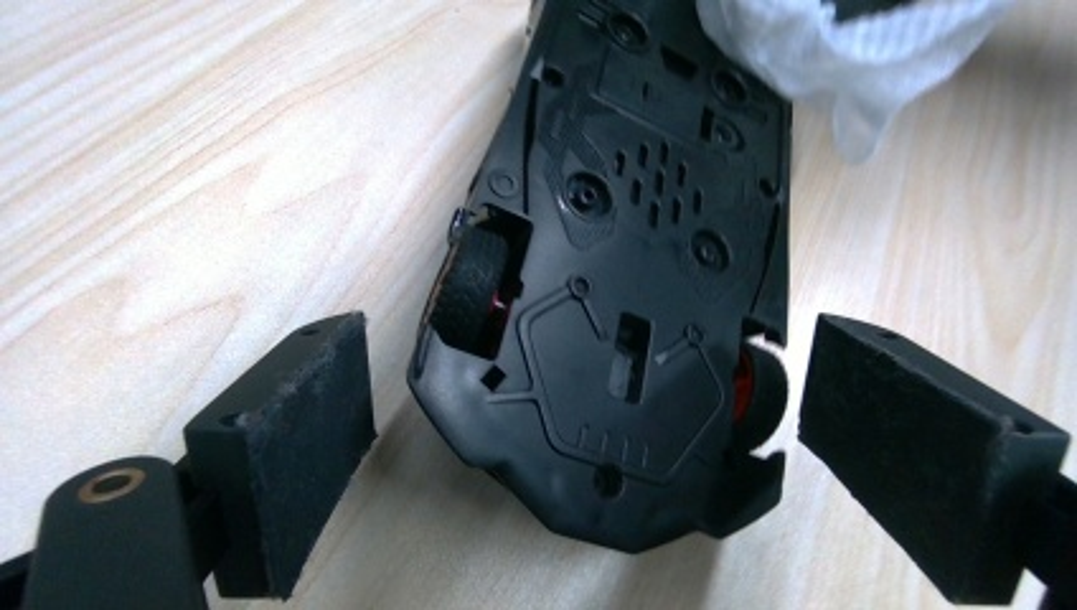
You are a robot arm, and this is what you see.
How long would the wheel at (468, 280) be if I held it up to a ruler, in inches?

0.7 in

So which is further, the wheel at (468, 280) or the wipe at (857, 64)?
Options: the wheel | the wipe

the wipe

